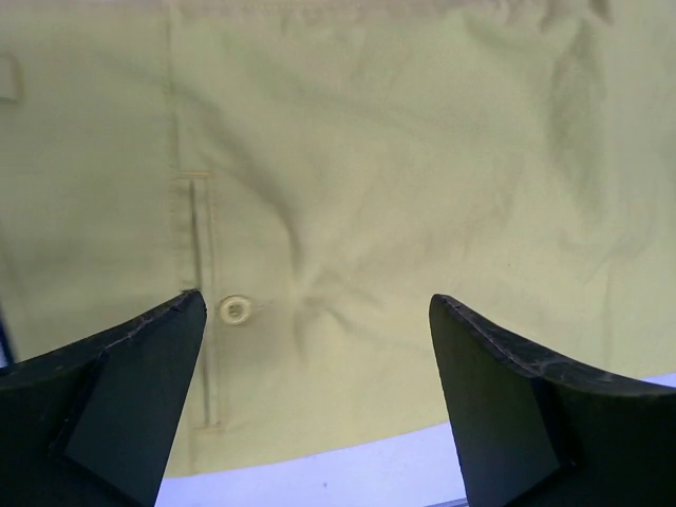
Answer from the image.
> What depth would a depth sensor at the camera report for the small button near (235, 307)? Use inches. Roughly is fine.
approx. 8 inches
> What depth would a depth sensor at the camera report for the spot at (659, 37)? Use inches. Roughly is fine.
approx. 9 inches
> What depth would a depth sensor at the camera report for the spot at (58, 80)? Use inches. Roughly is fine.
approx. 6 inches
